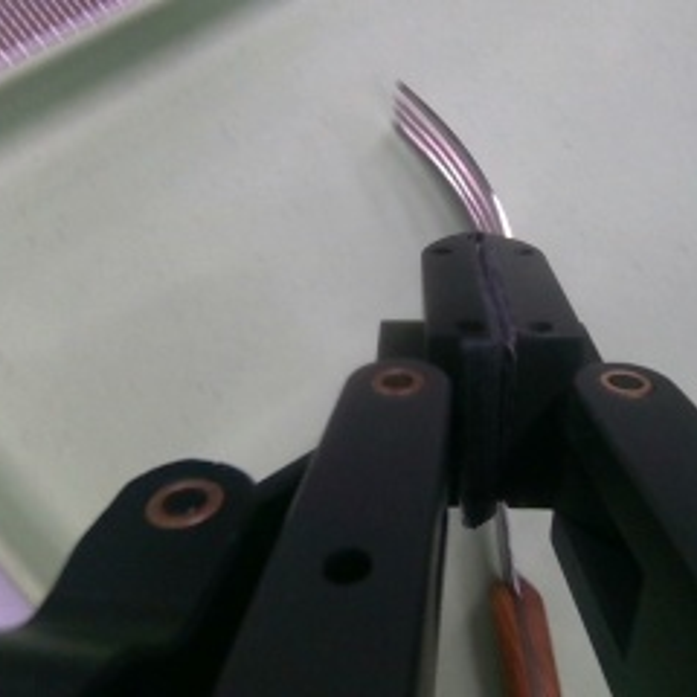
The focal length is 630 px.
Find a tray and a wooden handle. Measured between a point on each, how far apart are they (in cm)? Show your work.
Tray: pixel (123, 245), depth ≈ 12.6 cm
Wooden handle: pixel (521, 617), depth ≈ 13.4 cm
Gap across the image ≈ 11.2 cm
Depth gap = 13.4 − 12.6 = 0.8 cm
Straight-line distance = √(gap across the image² + depth gap²) = √(11.2² + 0.8²) = 11.2 cm
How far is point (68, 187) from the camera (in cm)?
12.4
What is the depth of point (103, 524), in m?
0.06
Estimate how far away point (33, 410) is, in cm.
11.7
